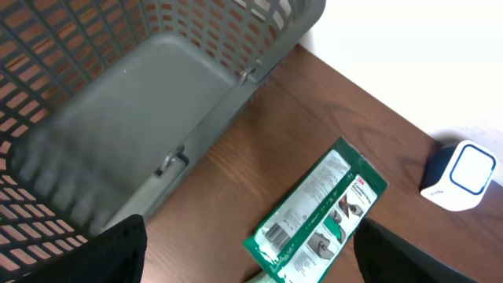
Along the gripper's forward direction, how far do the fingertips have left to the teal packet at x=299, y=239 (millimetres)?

243 mm

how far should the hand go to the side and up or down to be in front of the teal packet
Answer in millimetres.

right 79 mm, down 265 mm

